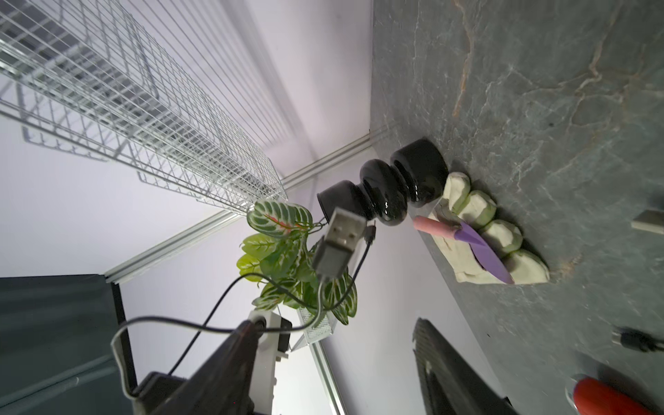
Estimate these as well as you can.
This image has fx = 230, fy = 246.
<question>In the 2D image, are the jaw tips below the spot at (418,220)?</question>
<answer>Yes.</answer>
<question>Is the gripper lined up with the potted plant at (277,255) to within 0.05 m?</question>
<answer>No.</answer>
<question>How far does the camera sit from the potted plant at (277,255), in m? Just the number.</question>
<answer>0.296</answer>
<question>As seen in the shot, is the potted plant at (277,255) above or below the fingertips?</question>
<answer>Above.</answer>
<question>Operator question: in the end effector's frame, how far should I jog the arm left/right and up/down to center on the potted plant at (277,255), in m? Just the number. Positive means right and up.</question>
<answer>(-0.073, -0.102)</answer>
